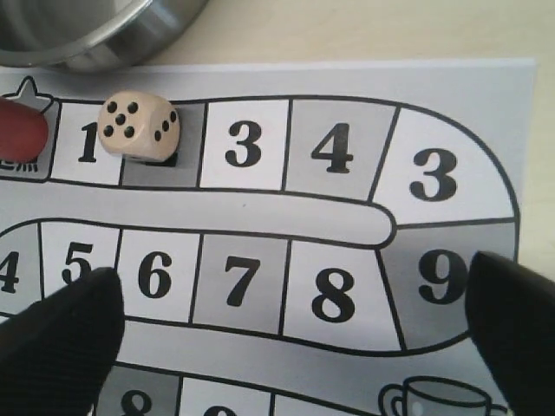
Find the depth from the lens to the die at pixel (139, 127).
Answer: About 19.5 cm.
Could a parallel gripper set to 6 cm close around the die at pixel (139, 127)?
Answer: Yes.
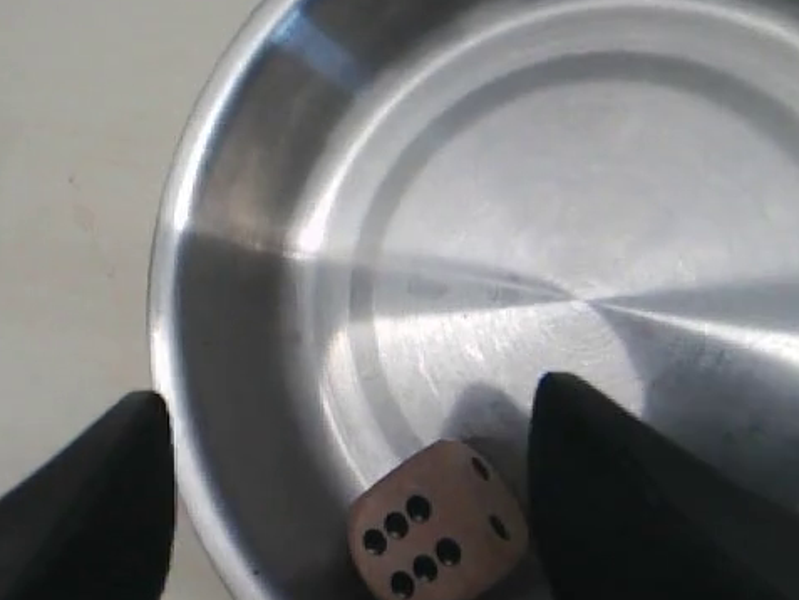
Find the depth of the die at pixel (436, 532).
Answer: About 16.5 cm.
